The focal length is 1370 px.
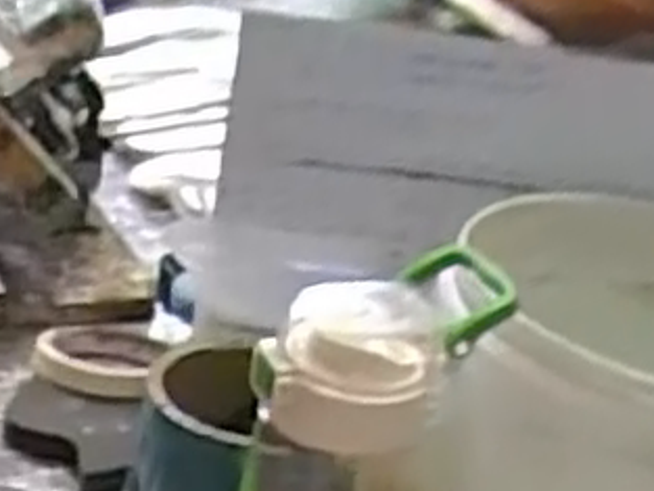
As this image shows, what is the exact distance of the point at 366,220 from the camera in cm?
80.8

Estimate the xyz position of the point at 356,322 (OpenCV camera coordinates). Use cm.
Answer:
(1.1, 3.2, 57.0)

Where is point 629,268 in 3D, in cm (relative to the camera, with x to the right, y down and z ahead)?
(15.8, 1.3, 76.3)

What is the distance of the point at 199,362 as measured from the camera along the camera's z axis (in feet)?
2.40

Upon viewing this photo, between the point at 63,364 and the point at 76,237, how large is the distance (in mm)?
195

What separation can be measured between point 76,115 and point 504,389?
0.50m

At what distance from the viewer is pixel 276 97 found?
78.2 centimetres

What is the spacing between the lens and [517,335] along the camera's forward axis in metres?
0.59

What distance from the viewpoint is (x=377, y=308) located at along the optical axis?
0.57 metres

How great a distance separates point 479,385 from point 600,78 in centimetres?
25.6

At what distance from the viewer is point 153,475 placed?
69.5 centimetres

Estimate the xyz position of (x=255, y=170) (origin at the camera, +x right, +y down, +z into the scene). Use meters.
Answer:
(-0.041, -0.043, 0.788)

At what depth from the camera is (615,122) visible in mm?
805

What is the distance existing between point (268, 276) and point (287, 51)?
13.3 centimetres

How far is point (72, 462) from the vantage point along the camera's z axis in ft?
2.58

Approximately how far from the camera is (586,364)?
0.59 metres

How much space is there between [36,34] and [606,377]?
0.53m

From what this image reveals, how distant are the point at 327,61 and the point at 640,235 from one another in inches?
7.60
